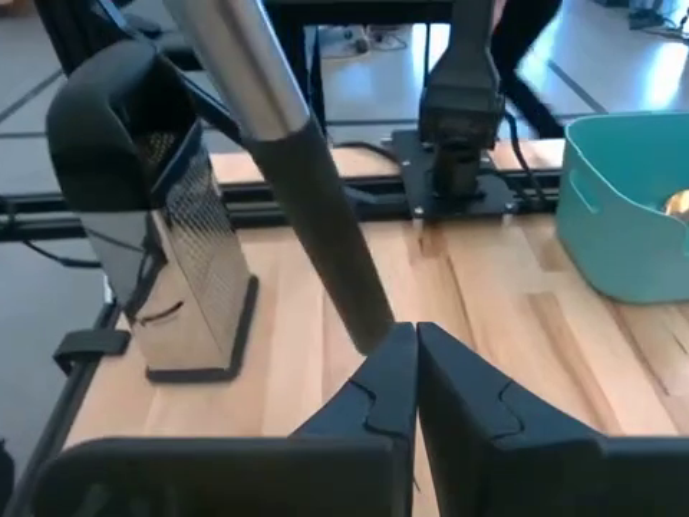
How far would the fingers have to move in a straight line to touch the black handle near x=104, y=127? The gap between the jaw tips and the black handle near x=104, y=127 is about 23.1cm.
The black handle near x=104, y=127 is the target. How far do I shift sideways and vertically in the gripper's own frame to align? The in-plane displacement from the gripper axis to the black handle near x=104, y=127 amounts to 15.8cm left and 3.5cm up.
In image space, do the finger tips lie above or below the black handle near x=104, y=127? The finger tips appear below the black handle near x=104, y=127 in the photo.
